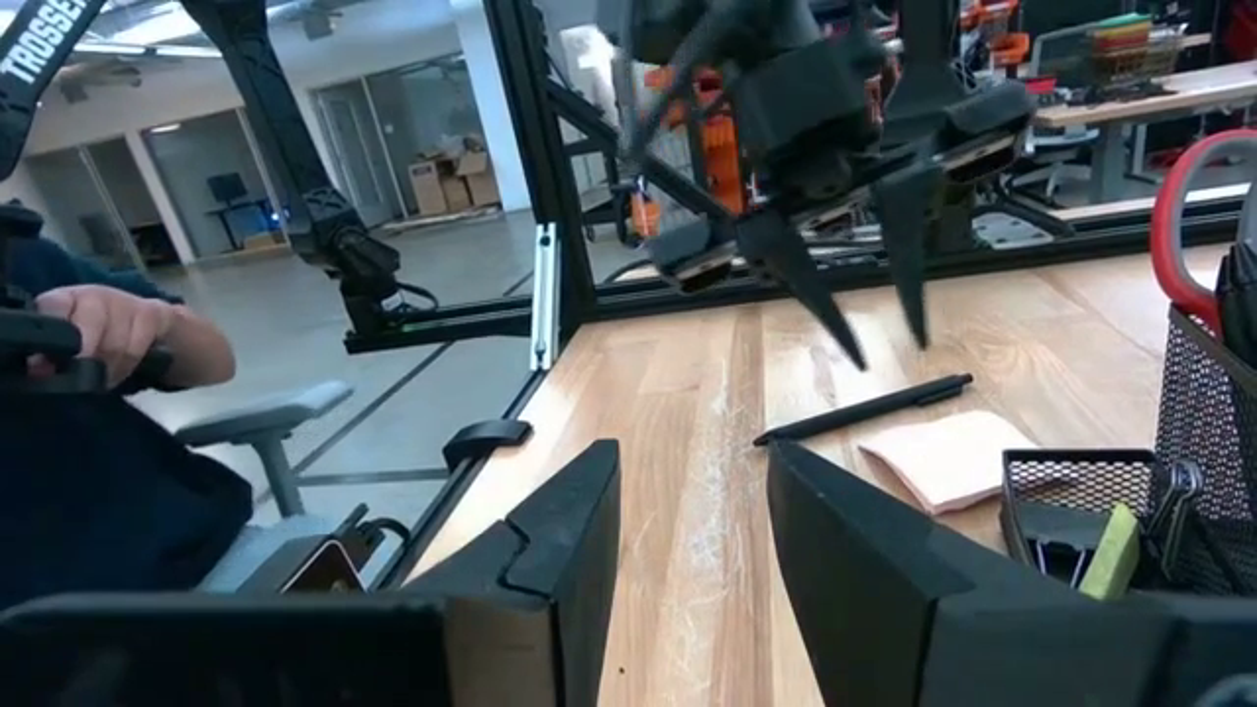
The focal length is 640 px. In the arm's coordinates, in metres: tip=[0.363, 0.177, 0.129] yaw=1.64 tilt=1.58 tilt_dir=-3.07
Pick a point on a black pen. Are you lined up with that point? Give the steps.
Black pen: at (865, 409)
Spot straight below the gripper: below the picture
Error right in the picture ≈ 0.102 m
Error up in the picture ≈ 0.250 m
Picture right, in the arm's axes = (cos(yaw), sin(yaw)) = (cos(1.64), sin(1.64)) = (-0.069, 0.998)
Picture up, in the arm's axes = (-sin(yaw), cos(yaw)) = (-0.998, -0.069)
Move = error right × picture right + error up × picture up = 0.102 × (-0.069, 0.998) + 0.250 × (-0.998, -0.069) = (-0.257, 0.085) m
New position = tip + move = (0.363, 0.177) + (-0.257, 0.085) = (0.106, 0.262) m
Distance to move = √((-0.257)² + 0.085²) = 0.271 m
Lined up (within 0.02 m)? 0.271 ≥ 0.02, so no
